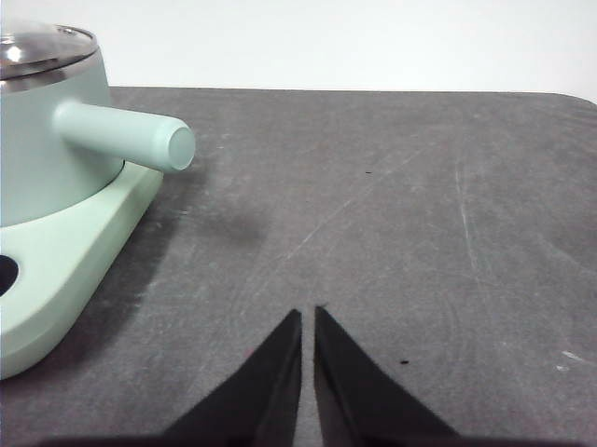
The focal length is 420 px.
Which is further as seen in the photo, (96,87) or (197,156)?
(197,156)

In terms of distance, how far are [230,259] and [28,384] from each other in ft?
0.480

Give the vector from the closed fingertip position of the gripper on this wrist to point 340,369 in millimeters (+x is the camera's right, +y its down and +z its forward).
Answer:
(6, 0, -37)

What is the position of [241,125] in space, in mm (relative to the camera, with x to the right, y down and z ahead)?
(-86, -128, 556)

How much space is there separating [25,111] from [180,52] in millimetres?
463

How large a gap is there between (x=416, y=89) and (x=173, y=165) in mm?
545

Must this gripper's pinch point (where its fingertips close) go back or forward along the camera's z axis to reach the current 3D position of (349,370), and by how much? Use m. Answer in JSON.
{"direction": "back", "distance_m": 0.038}

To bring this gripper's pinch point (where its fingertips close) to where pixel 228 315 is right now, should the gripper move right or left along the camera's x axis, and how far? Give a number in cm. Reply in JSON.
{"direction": "left", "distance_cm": 5.3}

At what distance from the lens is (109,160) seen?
0.298m

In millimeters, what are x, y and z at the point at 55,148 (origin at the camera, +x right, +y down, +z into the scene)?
(-154, -45, 260)

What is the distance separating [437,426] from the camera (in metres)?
0.068

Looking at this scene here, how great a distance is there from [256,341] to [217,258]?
8.8cm

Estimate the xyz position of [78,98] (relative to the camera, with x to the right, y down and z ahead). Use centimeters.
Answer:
(-14.2, -7.7, 26.4)

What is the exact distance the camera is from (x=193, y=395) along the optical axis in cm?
23.0

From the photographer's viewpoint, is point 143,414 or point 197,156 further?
point 197,156

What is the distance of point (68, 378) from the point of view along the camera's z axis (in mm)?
236

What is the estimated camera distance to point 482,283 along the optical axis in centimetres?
30.8

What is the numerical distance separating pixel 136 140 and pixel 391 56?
1.716 ft

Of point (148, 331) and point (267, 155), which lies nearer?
point (148, 331)

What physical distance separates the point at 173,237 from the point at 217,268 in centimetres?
5.8

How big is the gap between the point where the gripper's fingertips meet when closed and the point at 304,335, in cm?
14.7

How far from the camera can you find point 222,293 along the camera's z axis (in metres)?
0.294

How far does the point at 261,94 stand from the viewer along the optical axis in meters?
0.665

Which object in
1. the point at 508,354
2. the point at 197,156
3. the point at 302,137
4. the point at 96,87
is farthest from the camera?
the point at 302,137

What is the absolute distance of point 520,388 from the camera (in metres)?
0.237

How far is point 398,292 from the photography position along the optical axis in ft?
0.978

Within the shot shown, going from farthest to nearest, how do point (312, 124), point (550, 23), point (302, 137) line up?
point (550, 23), point (312, 124), point (302, 137)
